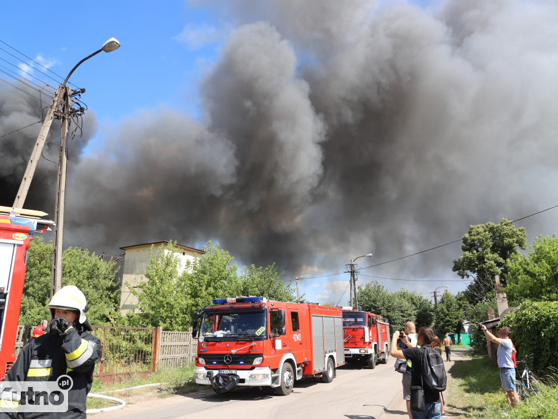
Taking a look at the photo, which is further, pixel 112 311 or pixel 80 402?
pixel 112 311

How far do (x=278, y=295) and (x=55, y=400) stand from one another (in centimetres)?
1961

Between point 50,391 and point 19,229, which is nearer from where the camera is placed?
point 50,391

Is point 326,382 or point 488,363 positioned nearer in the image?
point 326,382

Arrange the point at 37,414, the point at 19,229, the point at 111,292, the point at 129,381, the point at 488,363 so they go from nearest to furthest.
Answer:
1. the point at 37,414
2. the point at 19,229
3. the point at 129,381
4. the point at 488,363
5. the point at 111,292

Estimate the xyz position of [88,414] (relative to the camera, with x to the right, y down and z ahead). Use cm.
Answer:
(-358, 386, 741)

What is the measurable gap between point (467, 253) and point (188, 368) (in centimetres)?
3768

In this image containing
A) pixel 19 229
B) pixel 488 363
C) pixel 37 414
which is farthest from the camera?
pixel 488 363

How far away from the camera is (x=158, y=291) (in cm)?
1964

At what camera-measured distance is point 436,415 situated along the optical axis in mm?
4487

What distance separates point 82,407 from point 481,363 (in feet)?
64.3

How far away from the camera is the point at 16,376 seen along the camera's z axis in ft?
8.31

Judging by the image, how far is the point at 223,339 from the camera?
962cm

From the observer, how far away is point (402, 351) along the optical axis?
464cm

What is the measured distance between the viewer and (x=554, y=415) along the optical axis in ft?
16.2

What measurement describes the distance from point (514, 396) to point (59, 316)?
7361 mm

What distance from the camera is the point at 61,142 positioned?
1189 centimetres

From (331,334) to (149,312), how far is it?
9.87 meters

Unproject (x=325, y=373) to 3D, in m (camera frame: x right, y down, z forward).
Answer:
(1.49, 5.28, 12.58)

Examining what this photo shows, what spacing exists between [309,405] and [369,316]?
37.8 feet

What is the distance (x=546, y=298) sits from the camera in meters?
21.8

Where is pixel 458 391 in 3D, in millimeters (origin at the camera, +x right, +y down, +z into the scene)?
(4835, 4899, 10484)

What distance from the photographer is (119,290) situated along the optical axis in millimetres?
37039
